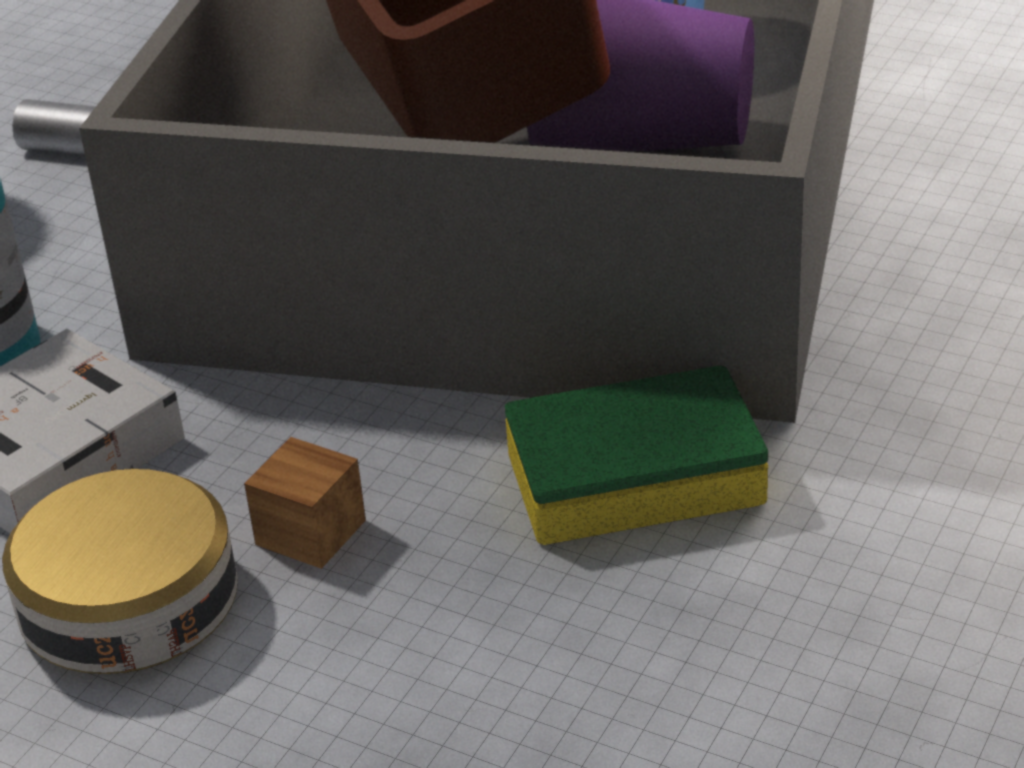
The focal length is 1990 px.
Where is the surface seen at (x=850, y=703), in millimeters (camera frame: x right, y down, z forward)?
(120, 114, 706)

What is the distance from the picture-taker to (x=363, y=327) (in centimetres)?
85.5

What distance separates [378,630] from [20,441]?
0.580ft

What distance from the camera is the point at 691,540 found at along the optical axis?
0.779 m

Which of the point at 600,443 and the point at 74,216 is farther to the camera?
the point at 74,216

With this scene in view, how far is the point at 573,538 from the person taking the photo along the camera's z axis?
78.0cm

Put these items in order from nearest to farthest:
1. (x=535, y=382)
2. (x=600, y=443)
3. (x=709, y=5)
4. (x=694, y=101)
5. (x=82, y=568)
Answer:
(x=82, y=568)
(x=600, y=443)
(x=535, y=382)
(x=694, y=101)
(x=709, y=5)

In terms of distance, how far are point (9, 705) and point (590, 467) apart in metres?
0.236

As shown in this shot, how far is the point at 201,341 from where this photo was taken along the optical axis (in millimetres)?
881

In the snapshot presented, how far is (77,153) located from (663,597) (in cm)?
44.9

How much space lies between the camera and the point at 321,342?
0.866 meters

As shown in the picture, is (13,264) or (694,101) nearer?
(13,264)

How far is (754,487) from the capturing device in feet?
2.572

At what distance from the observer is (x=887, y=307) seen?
896 millimetres

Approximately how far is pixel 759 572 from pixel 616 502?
61 mm

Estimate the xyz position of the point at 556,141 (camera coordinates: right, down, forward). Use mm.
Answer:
(22, -119, 974)

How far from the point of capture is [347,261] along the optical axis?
2.741 feet
